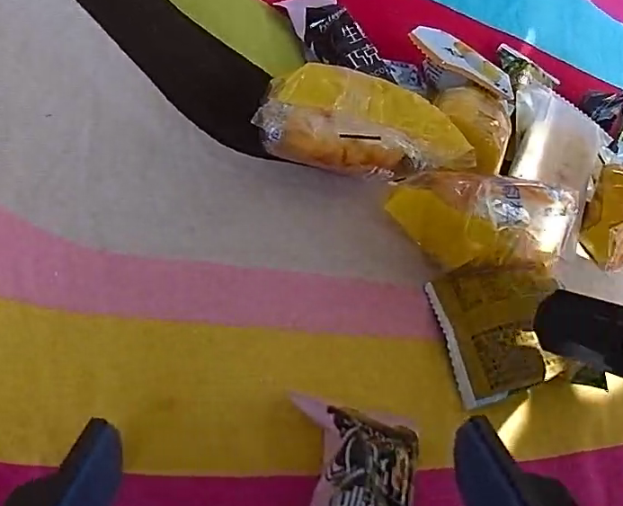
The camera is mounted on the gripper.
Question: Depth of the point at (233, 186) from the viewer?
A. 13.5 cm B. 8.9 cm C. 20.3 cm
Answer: C

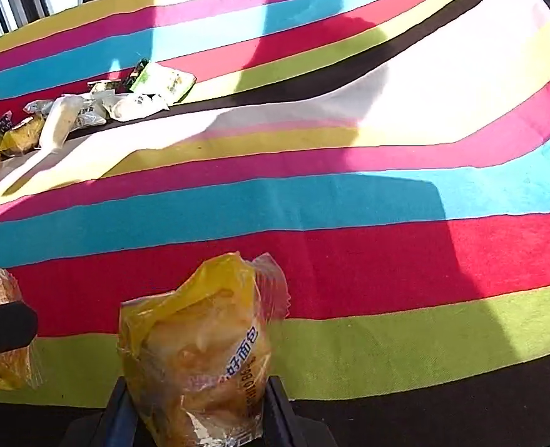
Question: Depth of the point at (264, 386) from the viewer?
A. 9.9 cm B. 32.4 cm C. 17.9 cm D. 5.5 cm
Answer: A

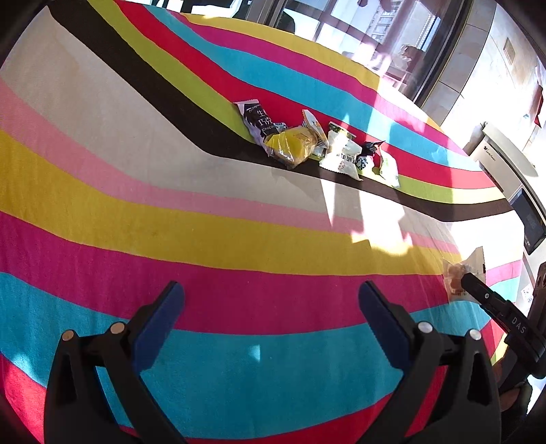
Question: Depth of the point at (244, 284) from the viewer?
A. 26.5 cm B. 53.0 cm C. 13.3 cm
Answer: C

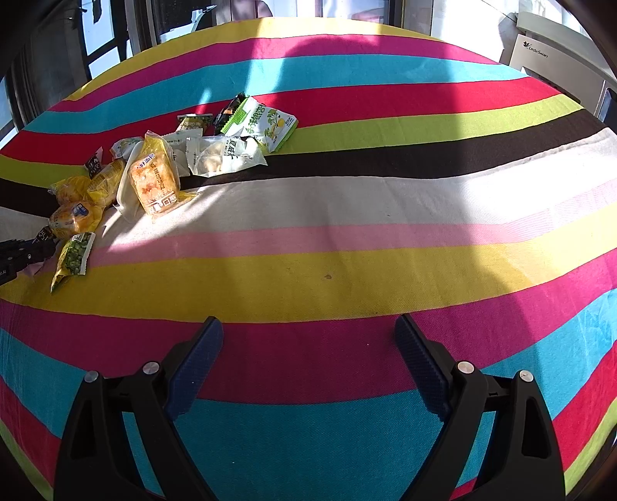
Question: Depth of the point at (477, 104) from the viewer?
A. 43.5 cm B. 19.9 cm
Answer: B

